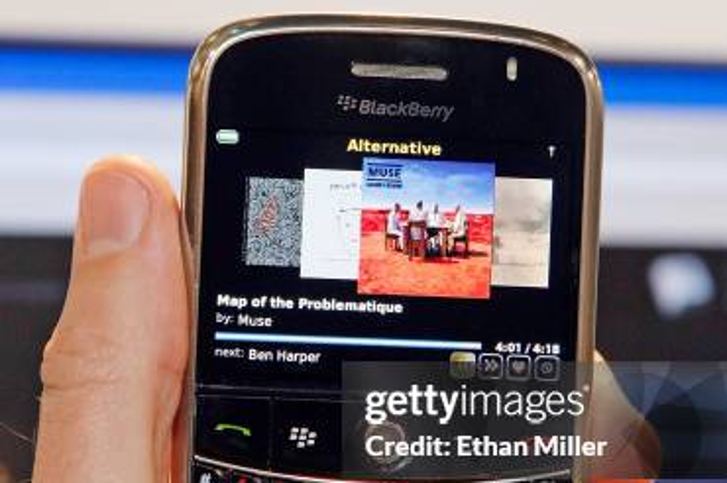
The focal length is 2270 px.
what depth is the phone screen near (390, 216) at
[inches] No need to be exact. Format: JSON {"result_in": 14}
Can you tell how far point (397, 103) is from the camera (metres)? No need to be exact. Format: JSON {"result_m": 0.36}
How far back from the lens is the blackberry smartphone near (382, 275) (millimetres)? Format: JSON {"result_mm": 359}
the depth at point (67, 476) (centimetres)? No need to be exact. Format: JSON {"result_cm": 34}
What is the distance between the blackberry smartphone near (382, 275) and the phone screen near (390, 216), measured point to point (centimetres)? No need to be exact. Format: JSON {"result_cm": 1}
